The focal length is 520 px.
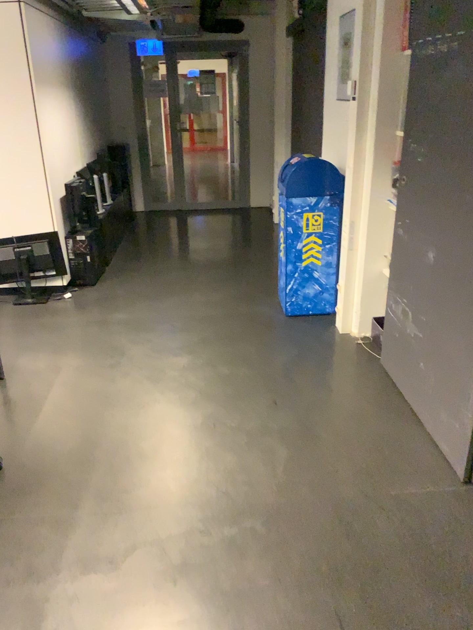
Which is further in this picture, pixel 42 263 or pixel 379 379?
pixel 42 263

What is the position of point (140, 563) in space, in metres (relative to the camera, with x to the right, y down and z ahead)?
(-0.32, 0.87, 1.78)

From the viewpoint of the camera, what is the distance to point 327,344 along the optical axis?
3314 millimetres

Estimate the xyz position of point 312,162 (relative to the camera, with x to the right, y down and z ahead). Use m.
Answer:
(0.51, -0.97, 3.48)

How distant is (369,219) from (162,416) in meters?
1.61

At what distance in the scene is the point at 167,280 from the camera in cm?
451

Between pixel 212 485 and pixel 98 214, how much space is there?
3314 millimetres

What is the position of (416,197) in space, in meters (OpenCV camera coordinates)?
(0.83, -0.51, 2.40)

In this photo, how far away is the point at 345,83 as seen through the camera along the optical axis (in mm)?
3496

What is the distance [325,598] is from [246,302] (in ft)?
8.34

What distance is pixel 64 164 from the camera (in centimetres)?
433

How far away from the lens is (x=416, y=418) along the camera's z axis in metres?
2.53

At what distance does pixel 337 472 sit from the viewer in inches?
86.2

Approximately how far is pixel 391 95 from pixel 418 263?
89 cm

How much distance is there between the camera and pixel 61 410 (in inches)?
105

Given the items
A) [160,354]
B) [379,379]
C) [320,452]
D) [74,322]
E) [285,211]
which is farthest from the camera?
[74,322]

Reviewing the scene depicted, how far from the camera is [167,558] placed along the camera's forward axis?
5.91ft

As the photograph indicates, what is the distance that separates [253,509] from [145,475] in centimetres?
50

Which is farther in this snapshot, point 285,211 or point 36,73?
point 36,73

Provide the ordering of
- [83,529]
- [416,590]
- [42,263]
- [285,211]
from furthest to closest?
[42,263] → [285,211] → [83,529] → [416,590]

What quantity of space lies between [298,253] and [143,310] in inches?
48.4

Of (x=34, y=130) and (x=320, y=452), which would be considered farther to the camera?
(x=34, y=130)

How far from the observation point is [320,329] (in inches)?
139
